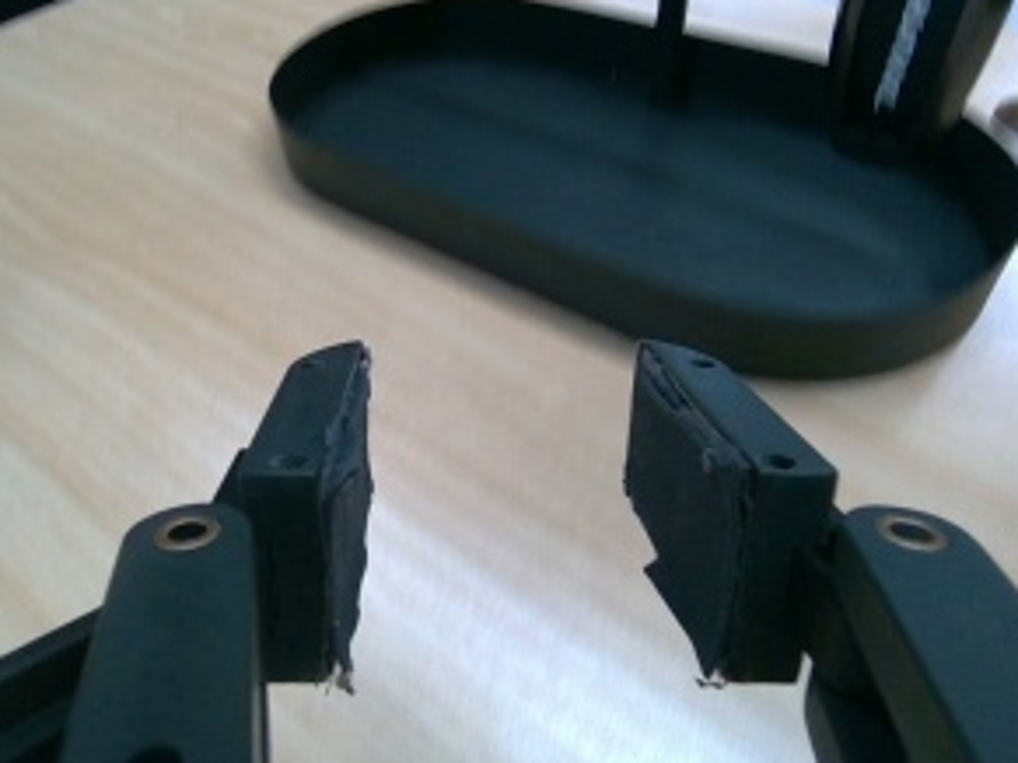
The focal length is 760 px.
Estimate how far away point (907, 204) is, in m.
0.281
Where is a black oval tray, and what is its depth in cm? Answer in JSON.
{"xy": [680, 211], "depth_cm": 29.0}
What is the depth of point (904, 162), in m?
0.291
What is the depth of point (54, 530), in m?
0.217
